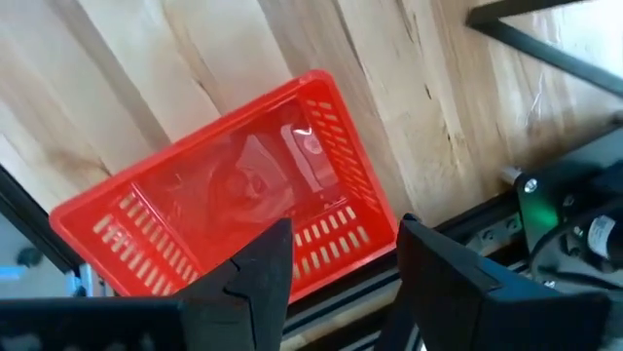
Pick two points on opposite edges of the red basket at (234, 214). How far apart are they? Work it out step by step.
Actual size ≈ 15.1 cm
Edges: (113, 286), (364, 153)
Size in the image = √((364 - 113)² + (286 - 153)²) = 284 px
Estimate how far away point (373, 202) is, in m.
0.196
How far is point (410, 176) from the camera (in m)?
0.245
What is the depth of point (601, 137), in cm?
23.4
